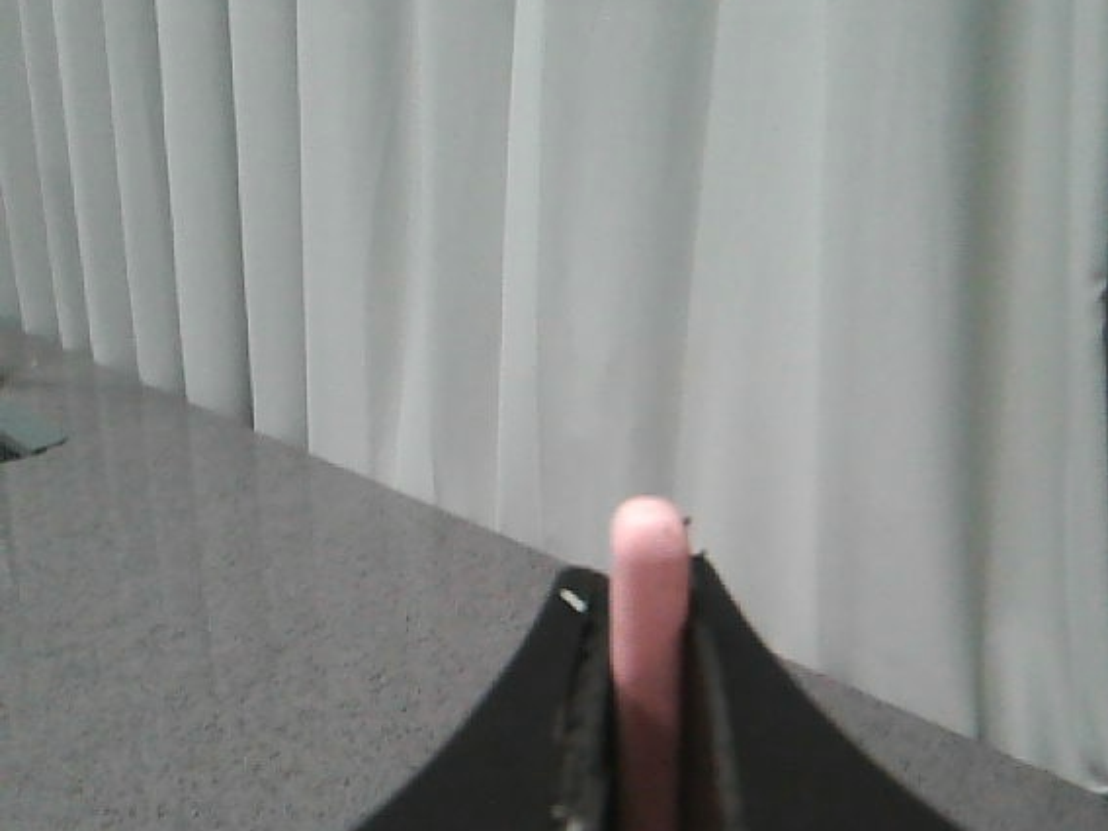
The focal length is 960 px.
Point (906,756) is 0.0 cm above the table.
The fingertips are 33.3 cm off the table.
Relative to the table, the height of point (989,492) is 16.1 cm.
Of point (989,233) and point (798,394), point (798,394) is lower.
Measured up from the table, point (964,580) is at 10.2 cm.
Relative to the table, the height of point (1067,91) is 40.6 cm.
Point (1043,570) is 12.3 cm above the table.
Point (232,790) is 0.0 cm above the table.
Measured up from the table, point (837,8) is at 45.0 cm.
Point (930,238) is 31.9 cm above the table.
